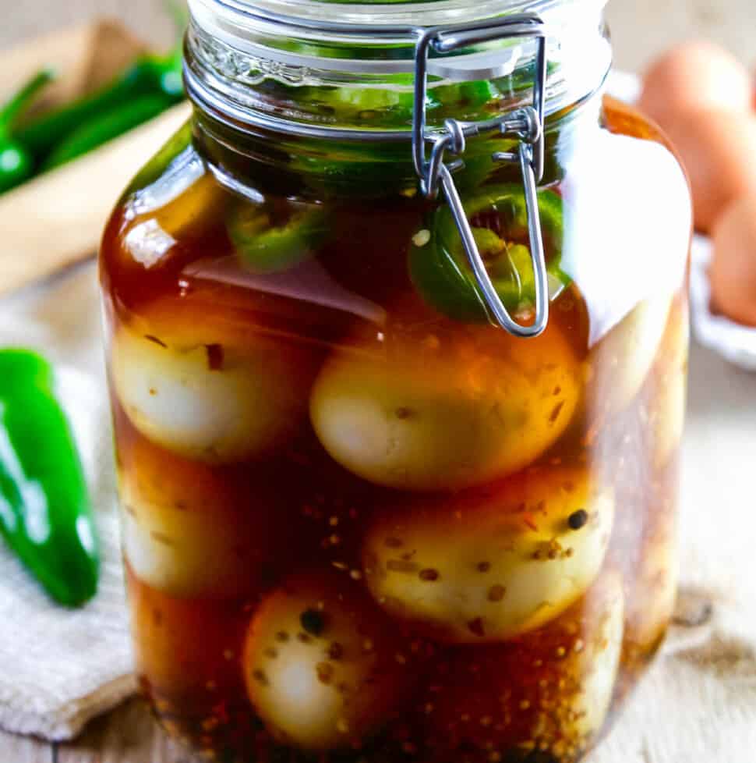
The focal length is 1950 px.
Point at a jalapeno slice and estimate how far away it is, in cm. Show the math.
Position in the image: (495, 250)
Endpoints: (415, 285), (562, 220)
Size in the image = √((562 − 415)² + (285 − 220)²) = 161 px
Physical size ≈ 3.2 cm
Depth = focal length × physical size ÷ size in the image = 1950 × 3.2 ÷ 161 = 38.8 cm
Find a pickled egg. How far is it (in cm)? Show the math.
Position in the image: (446, 409)
Endpoints: (312, 425), (579, 390)
Size in the image = √((579 − 312)² + (425 − 390)²) = 269 px
Physical size ≈ 5.3 cm
Depth = focal length × physical size ÷ size in the image = 1950 × 5.3 ÷ 269 = 38.4 cm
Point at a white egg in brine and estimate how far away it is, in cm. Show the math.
Position in the image: (491, 556)
Endpoints: (372, 589), (612, 519)
Size in the image = √((612 − 372)² + (589 − 519)²) = 250 px
Physical size ≈ 5.2 cm
Depth = focal length × physical size ÷ size in the image = 1950 × 5.2 ÷ 250 = 40.6 cm
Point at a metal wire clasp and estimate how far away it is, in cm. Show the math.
Position in the image: (457, 144)
Endpoints: (468, 25), (513, 334)
Size in the image = √((513 − 468)² + (334 − 25)²) = 312 px
Physical size ≈ 5.9 cm
Depth = focal length × physical size ÷ size in the image = 1950 × 5.9 ÷ 312 = 36.9 cm
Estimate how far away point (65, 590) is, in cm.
50.6
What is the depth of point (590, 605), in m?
0.426
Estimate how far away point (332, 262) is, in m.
0.387
